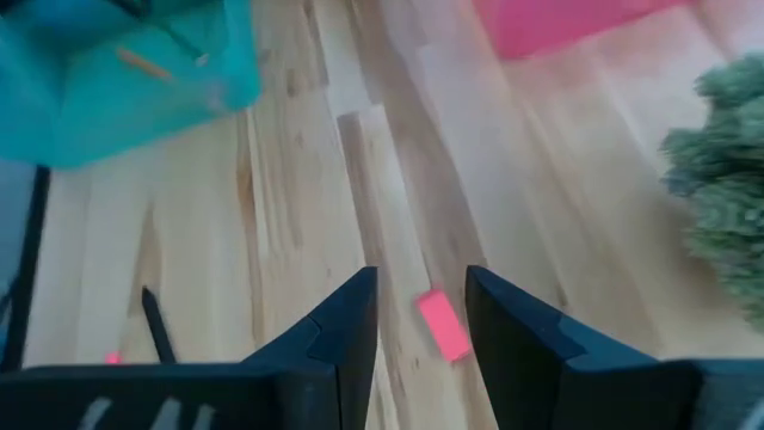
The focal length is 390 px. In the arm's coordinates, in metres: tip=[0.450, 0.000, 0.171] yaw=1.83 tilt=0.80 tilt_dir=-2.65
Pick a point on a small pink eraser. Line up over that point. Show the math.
Small pink eraser: pixel (442, 325)
Going straight down, the gripper lands at: (464, 344)
Offset right in the image ≈ -0.014 m
Offset up in the image ≈ 0.012 m
Image right, in the arm's axes = (cos(yaw), sin(yaw)) = (cos(1.83), sin(1.83)) = (-0.256, 0.967)
Image up, in the arm's axes = (-sin(yaw), cos(yaw)) = (-0.967, -0.256)
Move = offset right × image right + offset up × image up = -0.014 × (-0.256, 0.967) + 0.012 × (-0.967, -0.256) = (-0.008, -0.017) m
Target = tip + move = (0.450, 0.000) + (-0.008, -0.017) = (0.442, -0.017) m
Distance to move = √((-0.008)² + (-0.017)²) = 0.019 m
Lined up to begin with (within 0.02 m)? 0.019 < 0.02, so yes
